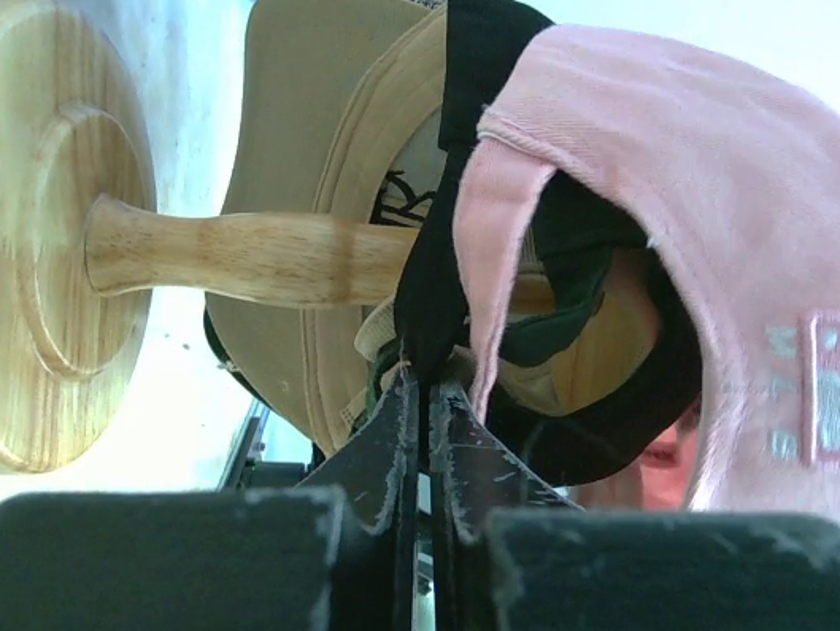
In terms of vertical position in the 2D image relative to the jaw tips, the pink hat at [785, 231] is further up.
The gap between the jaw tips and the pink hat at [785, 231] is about 93 millimetres.
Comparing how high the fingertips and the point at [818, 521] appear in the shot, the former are higher.
